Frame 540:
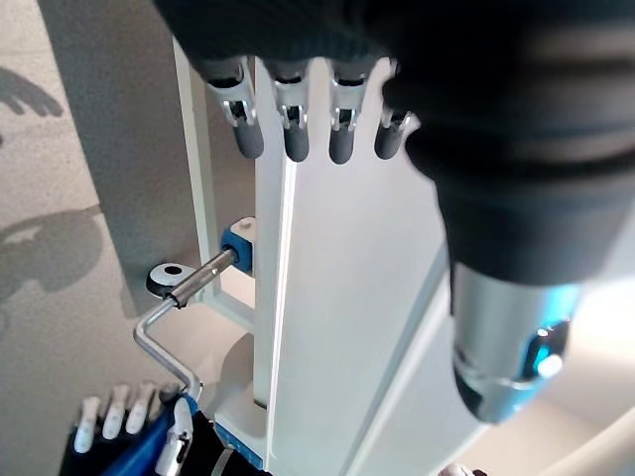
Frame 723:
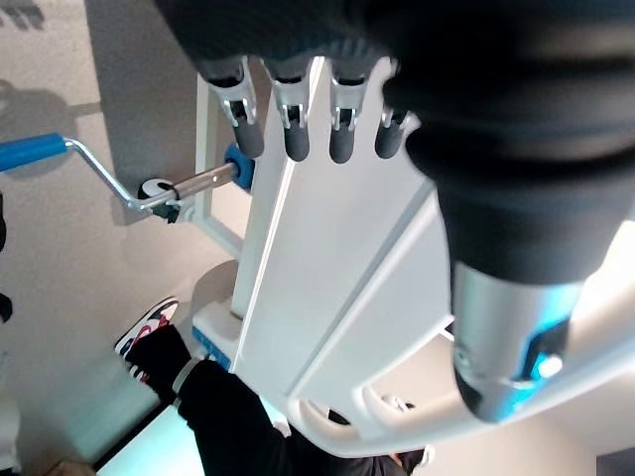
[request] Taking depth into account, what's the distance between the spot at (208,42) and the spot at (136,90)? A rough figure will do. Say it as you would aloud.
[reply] Seventy-three centimetres.
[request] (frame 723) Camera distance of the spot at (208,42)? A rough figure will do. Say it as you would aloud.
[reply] Seven centimetres.
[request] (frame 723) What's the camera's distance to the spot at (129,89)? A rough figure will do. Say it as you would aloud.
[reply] Sixty-two centimetres.
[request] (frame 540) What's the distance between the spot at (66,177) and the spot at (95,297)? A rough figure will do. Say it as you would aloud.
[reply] Twenty-six centimetres.
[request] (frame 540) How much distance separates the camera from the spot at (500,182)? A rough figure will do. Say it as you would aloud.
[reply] Five centimetres.
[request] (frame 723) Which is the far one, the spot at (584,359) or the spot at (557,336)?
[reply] The spot at (584,359).
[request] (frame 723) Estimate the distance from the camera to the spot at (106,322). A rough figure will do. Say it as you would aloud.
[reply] Ninety centimetres.
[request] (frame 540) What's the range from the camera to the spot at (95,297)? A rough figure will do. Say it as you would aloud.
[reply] Sixty-six centimetres.
